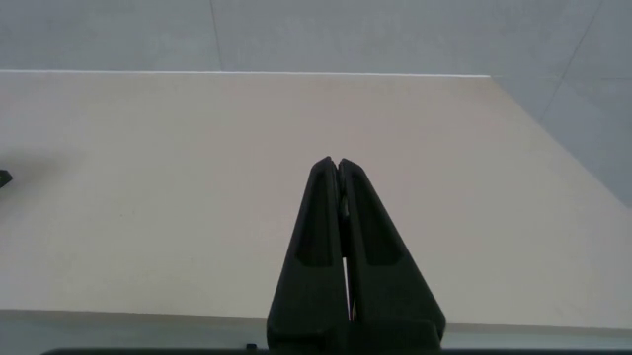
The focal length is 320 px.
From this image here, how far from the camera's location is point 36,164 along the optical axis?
468mm

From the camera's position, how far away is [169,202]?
408mm

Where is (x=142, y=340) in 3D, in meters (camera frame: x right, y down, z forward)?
(-0.173, 0.166, 0.324)

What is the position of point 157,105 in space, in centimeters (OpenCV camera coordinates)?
(-28.6, -13.0, 58.8)

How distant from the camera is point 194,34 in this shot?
2.158 feet

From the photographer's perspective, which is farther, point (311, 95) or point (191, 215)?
point (311, 95)

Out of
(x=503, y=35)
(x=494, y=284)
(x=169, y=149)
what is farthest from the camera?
(x=503, y=35)

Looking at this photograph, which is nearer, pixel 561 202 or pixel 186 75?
pixel 561 202

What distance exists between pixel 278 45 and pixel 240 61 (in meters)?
0.094

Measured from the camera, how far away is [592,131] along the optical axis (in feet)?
2.553

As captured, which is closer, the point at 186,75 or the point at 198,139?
the point at 198,139

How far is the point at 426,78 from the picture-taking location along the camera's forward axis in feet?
2.222

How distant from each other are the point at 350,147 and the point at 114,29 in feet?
1.832

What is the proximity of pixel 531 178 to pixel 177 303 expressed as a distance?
465mm

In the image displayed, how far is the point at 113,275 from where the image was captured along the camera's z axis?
333 mm

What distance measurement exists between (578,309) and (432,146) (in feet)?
0.874

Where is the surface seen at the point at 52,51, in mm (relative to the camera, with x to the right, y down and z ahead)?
(-558, -266, 686)

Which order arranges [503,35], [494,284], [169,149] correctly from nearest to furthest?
[494,284], [169,149], [503,35]

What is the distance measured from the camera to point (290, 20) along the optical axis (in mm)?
632

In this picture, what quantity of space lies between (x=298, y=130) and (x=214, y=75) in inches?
10.86

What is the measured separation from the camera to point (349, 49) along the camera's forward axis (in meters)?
0.663

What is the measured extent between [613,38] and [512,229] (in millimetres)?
537

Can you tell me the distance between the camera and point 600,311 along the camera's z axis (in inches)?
12.17
